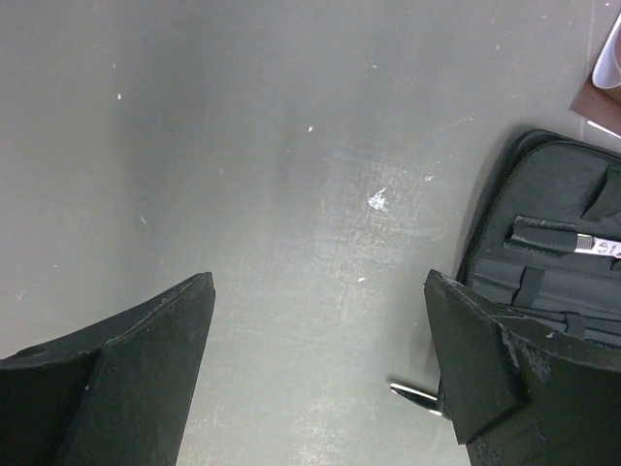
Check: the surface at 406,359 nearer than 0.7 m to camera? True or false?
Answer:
True
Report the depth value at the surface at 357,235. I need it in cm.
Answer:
25.2 cm
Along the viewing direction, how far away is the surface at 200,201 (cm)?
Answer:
22.6 cm
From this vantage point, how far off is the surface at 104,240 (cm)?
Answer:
22.2 cm
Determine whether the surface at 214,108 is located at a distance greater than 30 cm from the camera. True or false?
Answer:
False
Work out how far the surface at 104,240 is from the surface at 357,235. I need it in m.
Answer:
0.155 m
